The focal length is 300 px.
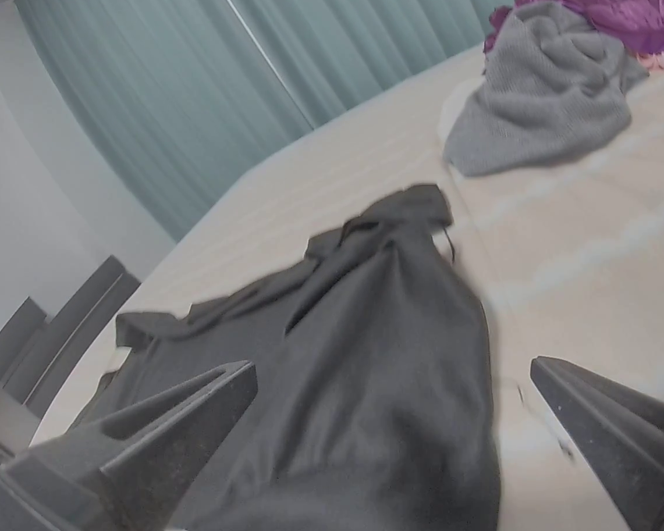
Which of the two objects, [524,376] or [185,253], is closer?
[524,376]

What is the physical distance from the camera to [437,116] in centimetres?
42.6

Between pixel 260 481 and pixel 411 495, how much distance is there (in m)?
0.09

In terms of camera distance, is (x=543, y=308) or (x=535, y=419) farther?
(x=543, y=308)

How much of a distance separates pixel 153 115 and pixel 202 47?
0.62 m

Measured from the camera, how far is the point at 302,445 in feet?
0.49

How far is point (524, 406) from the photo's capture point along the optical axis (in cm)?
10.8

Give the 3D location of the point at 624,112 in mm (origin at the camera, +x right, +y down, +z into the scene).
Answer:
(231, -115, 149)

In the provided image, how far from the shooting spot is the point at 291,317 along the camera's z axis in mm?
221

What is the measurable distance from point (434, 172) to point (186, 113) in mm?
1884

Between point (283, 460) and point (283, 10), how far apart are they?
5.429 feet

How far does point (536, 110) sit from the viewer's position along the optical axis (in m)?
0.18

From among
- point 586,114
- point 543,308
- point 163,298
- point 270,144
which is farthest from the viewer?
point 270,144

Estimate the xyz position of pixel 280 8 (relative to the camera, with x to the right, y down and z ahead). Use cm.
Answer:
(-30.0, -120.6, 113.9)

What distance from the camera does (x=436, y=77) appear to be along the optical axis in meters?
0.72

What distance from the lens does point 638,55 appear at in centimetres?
16.9

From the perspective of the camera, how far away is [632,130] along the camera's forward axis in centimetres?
14.7

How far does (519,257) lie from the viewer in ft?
0.52

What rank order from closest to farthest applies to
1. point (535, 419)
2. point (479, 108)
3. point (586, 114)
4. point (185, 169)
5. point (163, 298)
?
point (535, 419) < point (586, 114) < point (479, 108) < point (163, 298) < point (185, 169)

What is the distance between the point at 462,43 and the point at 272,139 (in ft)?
3.75

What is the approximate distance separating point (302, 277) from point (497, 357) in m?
0.19

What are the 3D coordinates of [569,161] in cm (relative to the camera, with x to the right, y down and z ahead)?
(18.0, -7.5, 17.6)

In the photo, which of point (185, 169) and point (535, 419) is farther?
point (185, 169)
